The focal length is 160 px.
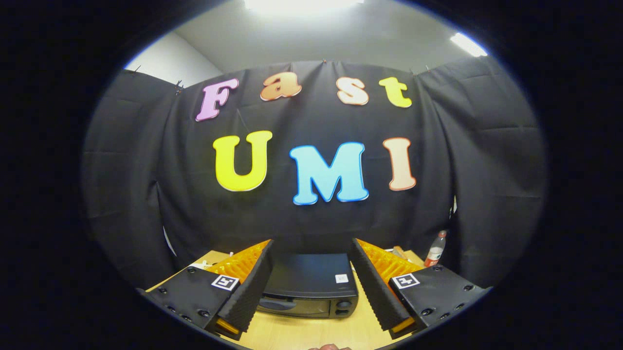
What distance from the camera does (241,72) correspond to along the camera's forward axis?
0.721m

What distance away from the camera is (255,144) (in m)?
0.711

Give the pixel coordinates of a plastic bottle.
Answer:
(435,249)

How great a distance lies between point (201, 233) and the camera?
0.667 m

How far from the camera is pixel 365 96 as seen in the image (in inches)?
30.14

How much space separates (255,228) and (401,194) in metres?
0.779

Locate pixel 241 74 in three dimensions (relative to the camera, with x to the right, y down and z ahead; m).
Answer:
(-0.496, -0.793, 0.722)

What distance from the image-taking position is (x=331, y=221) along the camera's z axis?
2.357ft

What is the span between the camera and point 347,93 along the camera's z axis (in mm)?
761

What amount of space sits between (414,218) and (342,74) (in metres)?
1.092

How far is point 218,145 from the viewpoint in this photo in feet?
2.290

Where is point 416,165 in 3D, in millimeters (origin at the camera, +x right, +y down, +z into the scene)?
(567, -81, 747)

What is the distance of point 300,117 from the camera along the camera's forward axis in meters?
0.735

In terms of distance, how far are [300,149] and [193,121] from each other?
751mm

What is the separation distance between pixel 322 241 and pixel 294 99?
0.855 meters
